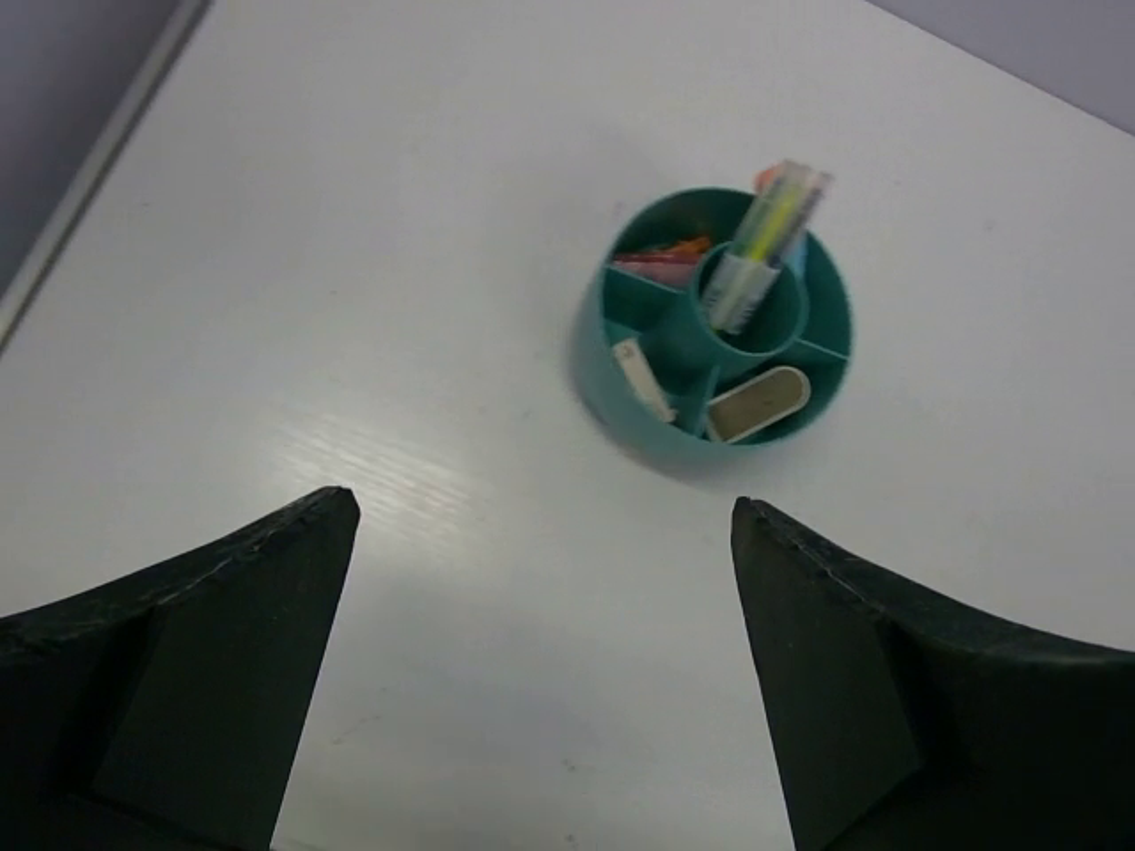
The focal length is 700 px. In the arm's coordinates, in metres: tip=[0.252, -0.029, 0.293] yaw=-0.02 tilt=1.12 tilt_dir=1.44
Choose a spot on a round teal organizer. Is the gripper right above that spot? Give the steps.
Round teal organizer: pixel (676, 328)
Where the gripper would land: (451, 558)
Offset right in the picture ≈ 0.107 m
Offset up in the picture ≈ 0.119 m
Picture right, in the arm's axes = (cos(yaw), sin(yaw)) = (cos(-0.02), sin(-0.02)) = (1.000, -0.020)
Picture up, in the arm's axes = (-sin(yaw), cos(yaw)) = (0.020, 1.000)
Move = offset right * picture right + offset up * picture up = 0.107 * (1.000, -0.020) + 0.119 * (0.020, 1.000) = (0.109, 0.117) m
Goal = tip + move = (0.252, -0.029) + (0.109, 0.117) = (0.361, 0.088) m
Length of the move = sqrt(0.109^2 + 0.117^2) = 0.160 m
Lined up (within 0.02 m)? 0.160 >= 0.02, so no
